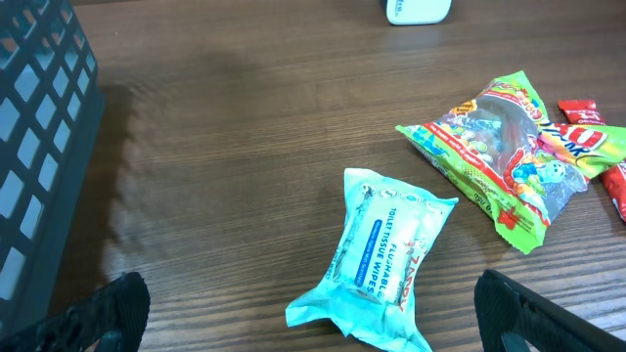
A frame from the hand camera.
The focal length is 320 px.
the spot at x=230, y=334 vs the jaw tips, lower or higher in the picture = lower
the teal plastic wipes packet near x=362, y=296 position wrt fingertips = right 2.7 centimetres; down 6.2 centimetres; forward 5.5 centimetres
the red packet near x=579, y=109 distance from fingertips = 36.5 centimetres
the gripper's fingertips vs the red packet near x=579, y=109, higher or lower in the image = lower
